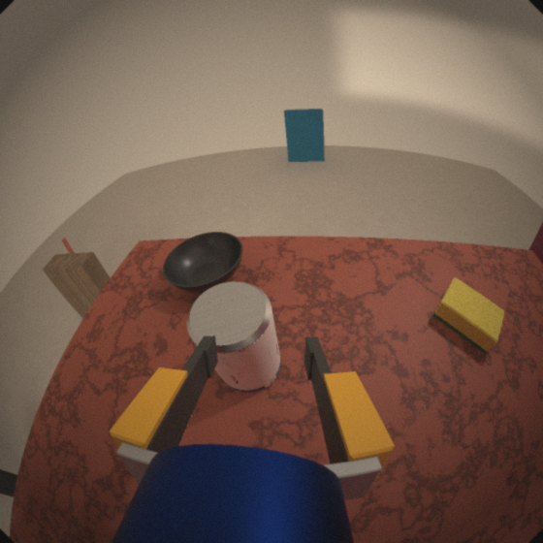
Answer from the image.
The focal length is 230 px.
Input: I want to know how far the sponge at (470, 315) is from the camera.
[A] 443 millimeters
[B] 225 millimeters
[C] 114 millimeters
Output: B
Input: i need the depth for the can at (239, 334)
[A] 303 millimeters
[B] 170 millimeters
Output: B
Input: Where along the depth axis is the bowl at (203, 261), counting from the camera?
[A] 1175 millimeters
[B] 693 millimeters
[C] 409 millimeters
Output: C
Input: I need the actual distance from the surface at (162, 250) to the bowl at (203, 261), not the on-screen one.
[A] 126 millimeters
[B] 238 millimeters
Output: A
